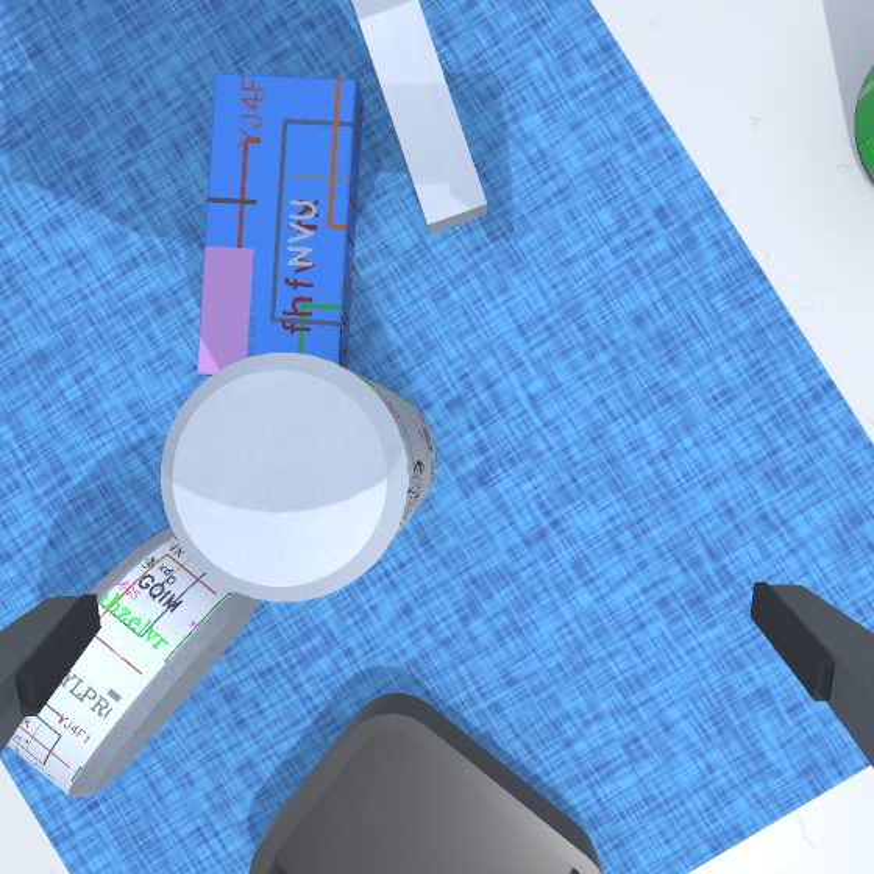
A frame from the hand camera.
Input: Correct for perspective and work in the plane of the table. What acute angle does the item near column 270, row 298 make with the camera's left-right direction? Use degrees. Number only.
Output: 86
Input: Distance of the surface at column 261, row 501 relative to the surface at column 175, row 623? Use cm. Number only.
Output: 8.2
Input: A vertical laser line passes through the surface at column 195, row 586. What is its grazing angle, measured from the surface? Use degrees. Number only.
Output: 31
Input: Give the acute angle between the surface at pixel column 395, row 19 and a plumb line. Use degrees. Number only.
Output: 90
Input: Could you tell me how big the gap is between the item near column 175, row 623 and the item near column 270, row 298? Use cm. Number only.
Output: 5.2
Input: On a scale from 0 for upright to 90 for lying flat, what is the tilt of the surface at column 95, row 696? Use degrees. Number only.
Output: 88
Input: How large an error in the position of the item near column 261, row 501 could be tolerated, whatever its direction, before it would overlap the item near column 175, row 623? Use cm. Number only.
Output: 2.0
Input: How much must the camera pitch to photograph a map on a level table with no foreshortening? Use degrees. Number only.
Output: 3
